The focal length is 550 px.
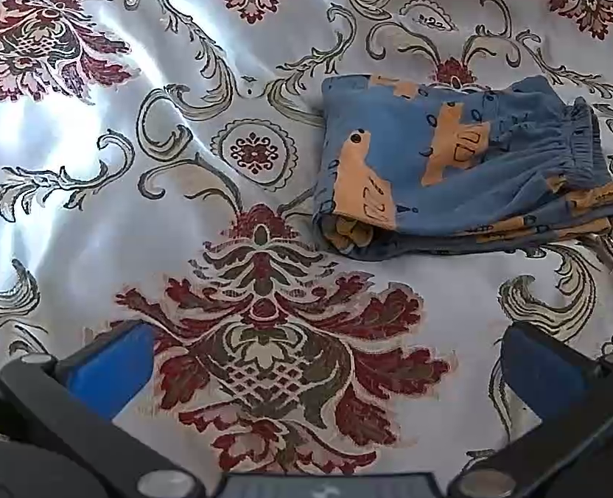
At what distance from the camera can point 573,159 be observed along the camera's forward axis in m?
0.319

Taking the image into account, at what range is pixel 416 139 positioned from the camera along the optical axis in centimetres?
34.5

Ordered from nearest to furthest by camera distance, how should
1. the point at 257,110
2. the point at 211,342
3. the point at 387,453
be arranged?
the point at 387,453 → the point at 211,342 → the point at 257,110

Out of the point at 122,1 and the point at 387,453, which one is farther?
the point at 122,1

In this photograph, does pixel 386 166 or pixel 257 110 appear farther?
pixel 257 110

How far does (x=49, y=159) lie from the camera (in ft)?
1.028

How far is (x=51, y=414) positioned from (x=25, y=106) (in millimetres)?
304

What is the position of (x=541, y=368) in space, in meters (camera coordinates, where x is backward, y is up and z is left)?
(-0.110, -0.027, -0.050)

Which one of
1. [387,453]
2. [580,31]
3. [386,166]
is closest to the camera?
[387,453]

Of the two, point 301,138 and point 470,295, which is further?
point 301,138

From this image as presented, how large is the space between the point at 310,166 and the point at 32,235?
0.626ft

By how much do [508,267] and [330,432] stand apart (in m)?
0.135

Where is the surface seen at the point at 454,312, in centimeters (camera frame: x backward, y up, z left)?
(-25.8, -3.2, -7.1)

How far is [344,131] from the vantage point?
343 millimetres

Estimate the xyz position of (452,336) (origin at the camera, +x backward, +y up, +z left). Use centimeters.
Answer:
(-24.7, -4.1, -6.7)

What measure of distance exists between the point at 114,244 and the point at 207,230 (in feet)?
0.181

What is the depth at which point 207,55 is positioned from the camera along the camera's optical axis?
45.3 cm

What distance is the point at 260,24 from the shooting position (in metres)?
0.494

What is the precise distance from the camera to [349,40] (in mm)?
497

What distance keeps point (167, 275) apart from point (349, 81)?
0.223 meters

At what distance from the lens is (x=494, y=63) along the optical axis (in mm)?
497

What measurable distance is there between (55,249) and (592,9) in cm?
57.1

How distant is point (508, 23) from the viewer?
20.61 inches
